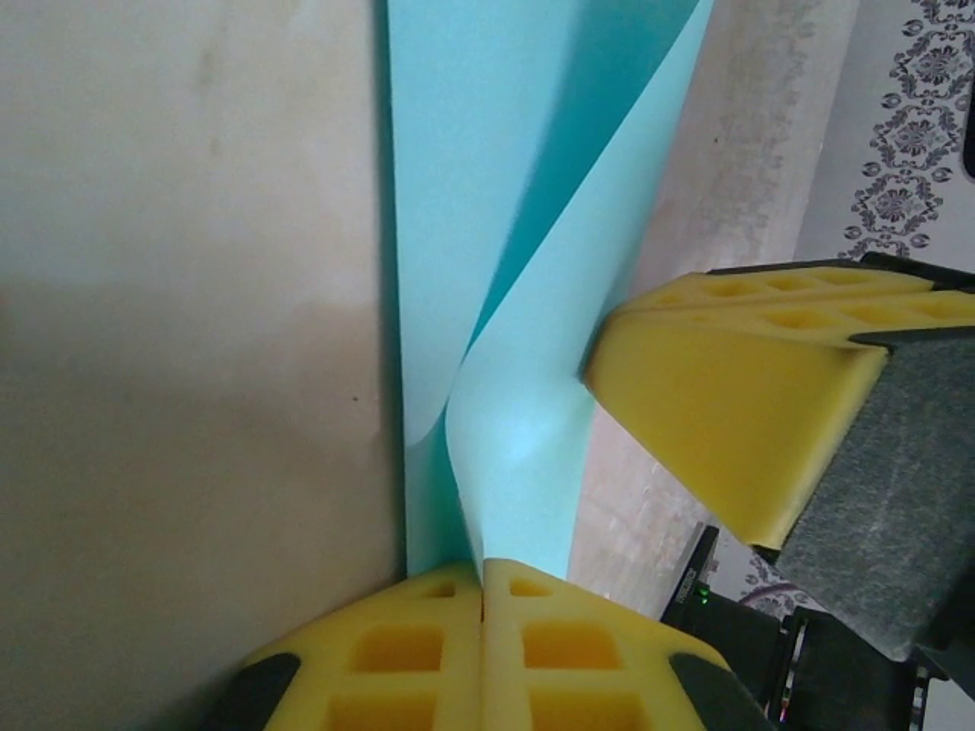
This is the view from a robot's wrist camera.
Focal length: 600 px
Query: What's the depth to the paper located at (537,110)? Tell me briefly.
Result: It's 77 millimeters away.
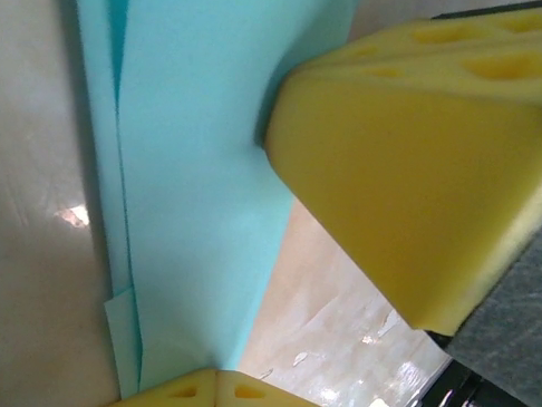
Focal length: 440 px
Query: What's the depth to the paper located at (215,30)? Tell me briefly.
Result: It's 57 millimeters away.
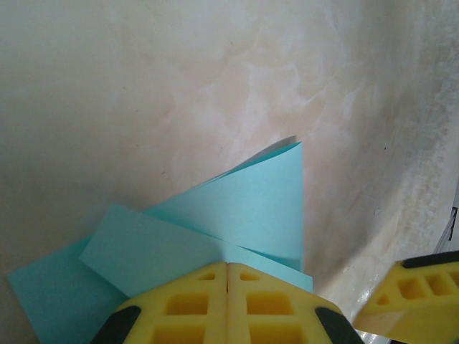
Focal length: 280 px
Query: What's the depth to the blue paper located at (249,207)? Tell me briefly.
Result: It's 99 millimeters away.
